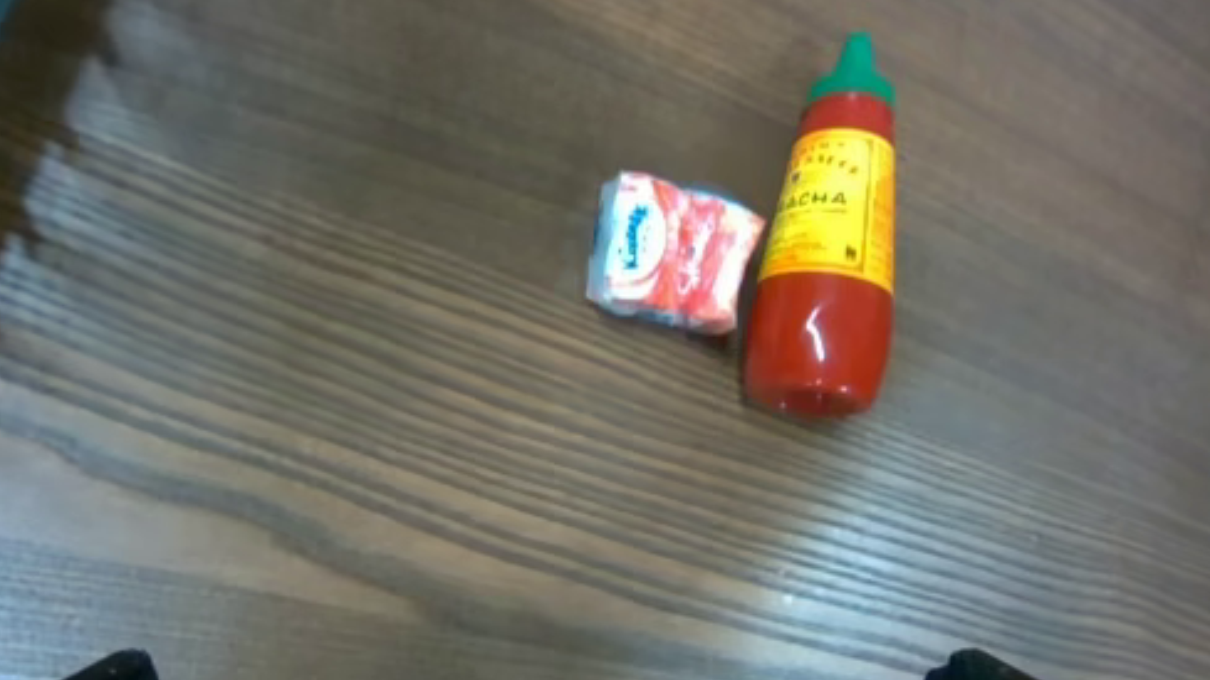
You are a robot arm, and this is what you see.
Next: overall length of the bottle seen at 820,320. I need it in mm.
=> around 178 mm
Distance from the package seen at 679,236 to the bottle seen at 820,320, in mm?
=> around 68 mm
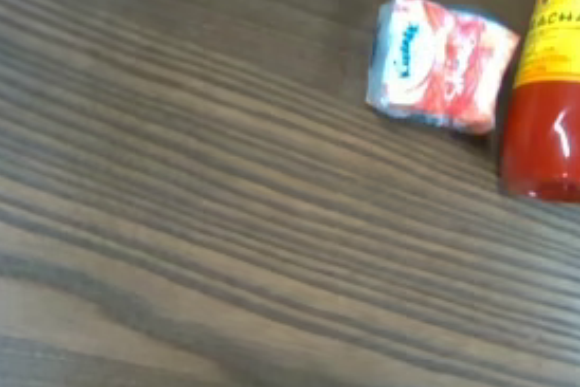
Distance from the package seen at 445,49 to the bottle seen at 566,123, in mm?
=> around 69 mm
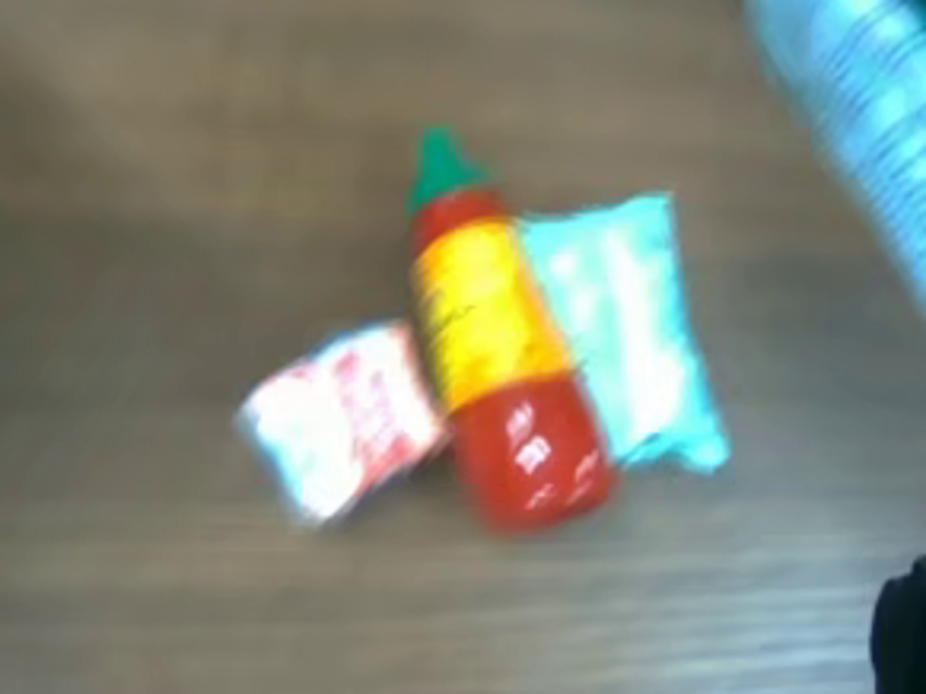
Distance from the package seen at 606,256 to the bottle seen at 520,418, in mm?
=> around 102 mm
